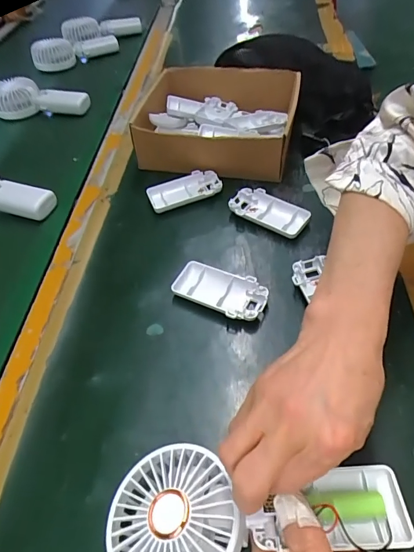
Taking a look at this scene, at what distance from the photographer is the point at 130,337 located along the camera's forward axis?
37.5 cm

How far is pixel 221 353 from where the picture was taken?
1.169ft

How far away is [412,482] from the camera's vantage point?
0.282 metres

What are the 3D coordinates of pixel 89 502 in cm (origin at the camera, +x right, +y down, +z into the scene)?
(-8.9, 17.1, 28.6)

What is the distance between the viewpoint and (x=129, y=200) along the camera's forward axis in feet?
1.668

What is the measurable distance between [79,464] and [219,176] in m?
0.386

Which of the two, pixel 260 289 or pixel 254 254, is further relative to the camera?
pixel 254 254

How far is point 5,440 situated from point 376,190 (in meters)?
0.358

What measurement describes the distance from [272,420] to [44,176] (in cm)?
87.5

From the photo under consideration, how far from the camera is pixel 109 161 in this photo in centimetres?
56.8

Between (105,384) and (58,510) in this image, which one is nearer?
(58,510)

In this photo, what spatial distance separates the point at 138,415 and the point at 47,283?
0.194m

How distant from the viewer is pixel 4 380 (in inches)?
13.91

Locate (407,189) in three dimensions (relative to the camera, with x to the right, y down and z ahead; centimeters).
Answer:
(14.8, -6.4, 27.9)

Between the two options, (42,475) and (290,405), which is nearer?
(290,405)

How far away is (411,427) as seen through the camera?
0.302 meters

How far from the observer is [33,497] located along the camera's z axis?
0.289 meters

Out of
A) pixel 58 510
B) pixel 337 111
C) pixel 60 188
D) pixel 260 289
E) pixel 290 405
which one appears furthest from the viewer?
pixel 60 188

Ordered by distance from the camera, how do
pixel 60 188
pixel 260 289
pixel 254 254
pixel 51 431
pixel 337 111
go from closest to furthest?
pixel 51 431
pixel 260 289
pixel 254 254
pixel 337 111
pixel 60 188

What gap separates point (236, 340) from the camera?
36.5 cm

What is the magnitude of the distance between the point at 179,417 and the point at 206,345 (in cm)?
7.1

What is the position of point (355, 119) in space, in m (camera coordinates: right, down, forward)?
(0.213, -0.224, 0.543)

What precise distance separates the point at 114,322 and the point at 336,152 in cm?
28.2
